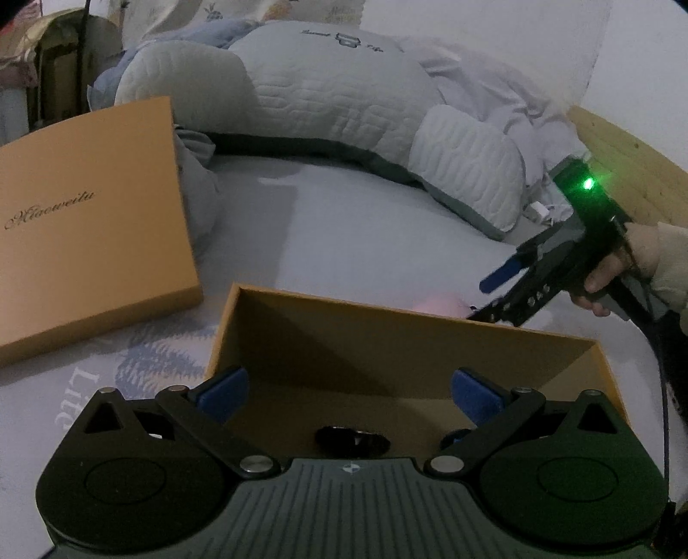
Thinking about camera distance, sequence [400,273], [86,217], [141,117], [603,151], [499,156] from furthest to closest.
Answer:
[603,151]
[499,156]
[400,273]
[141,117]
[86,217]

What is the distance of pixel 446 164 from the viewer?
1.715 ft

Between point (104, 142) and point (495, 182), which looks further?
point (495, 182)

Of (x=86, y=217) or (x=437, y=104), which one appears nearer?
(x=86, y=217)

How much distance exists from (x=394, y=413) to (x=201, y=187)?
32.5 centimetres

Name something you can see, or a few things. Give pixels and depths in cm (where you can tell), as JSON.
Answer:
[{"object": "box lid", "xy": [86, 241], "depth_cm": 20.7}, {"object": "mouse", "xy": [439, 306]}, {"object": "bed", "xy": [344, 224], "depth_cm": 45.8}, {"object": "open box", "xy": [387, 340], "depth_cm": 20.4}]

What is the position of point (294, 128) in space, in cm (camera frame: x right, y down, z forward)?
(-10.2, -29.2, 50.2)

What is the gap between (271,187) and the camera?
0.484m

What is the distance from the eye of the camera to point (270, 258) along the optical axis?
36.8 cm

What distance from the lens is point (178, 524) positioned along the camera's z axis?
39 millimetres

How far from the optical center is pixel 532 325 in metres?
0.405

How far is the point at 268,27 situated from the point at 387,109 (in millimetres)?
311

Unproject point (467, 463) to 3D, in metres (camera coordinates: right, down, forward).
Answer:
(0.025, 0.037, 0.060)

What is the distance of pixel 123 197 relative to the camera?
9.17 inches

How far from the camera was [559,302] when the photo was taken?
1.542 ft

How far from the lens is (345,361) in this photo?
0.735ft

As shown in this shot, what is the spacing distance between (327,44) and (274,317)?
0.550m

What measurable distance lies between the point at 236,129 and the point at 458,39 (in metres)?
1.030
